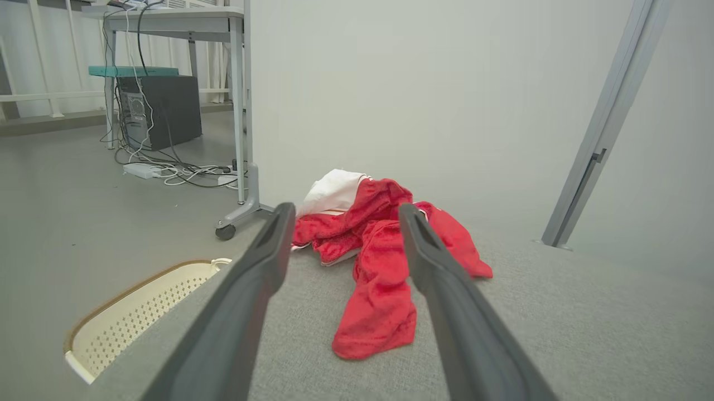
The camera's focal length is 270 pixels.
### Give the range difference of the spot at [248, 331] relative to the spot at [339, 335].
-0.173 m.

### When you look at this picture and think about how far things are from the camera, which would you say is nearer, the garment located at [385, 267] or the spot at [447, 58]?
The garment located at [385, 267].

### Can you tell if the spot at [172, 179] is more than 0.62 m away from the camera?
Yes.

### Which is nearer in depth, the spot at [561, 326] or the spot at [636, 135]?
The spot at [561, 326].

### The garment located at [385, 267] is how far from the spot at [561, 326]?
0.199 m.

